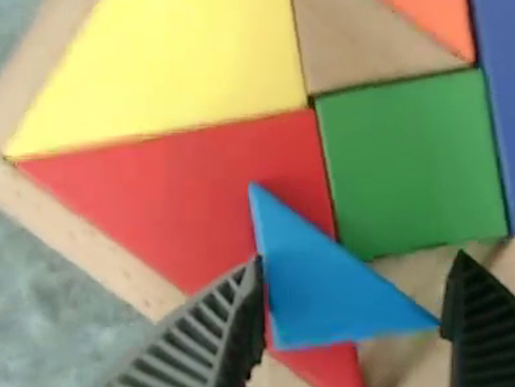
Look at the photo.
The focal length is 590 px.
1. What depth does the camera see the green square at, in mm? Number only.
121
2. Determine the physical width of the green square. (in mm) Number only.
34
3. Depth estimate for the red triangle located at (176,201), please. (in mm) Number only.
124
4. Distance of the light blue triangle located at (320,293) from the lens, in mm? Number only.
119
